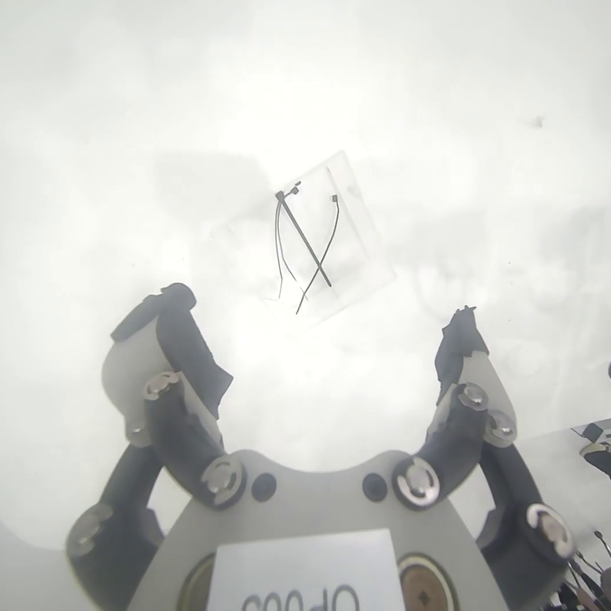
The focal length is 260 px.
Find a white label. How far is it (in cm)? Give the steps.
Position in the image: (348, 571)
Endpoints: (213, 570), (397, 570)
Apparent size = 397 - 213 = 184 px
Real size ≈ 3.2 cm
Distance = focal length × real size / apparent size = 260 × 3.2 / 184 = 4.5 cm
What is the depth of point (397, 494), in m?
0.054
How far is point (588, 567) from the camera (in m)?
2.463
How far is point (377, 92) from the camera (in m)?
0.178
